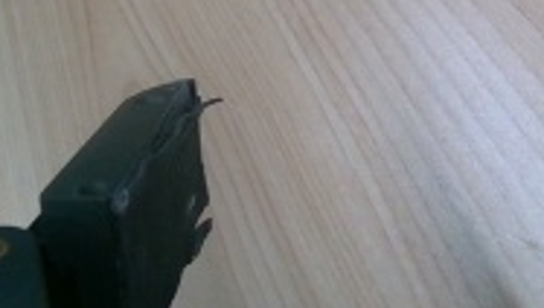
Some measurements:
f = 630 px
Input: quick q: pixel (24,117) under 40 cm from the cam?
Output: Yes
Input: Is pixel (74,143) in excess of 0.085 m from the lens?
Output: Yes
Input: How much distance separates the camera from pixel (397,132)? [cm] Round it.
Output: Approx. 18 cm
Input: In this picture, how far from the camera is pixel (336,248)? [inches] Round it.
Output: Approx. 7 in
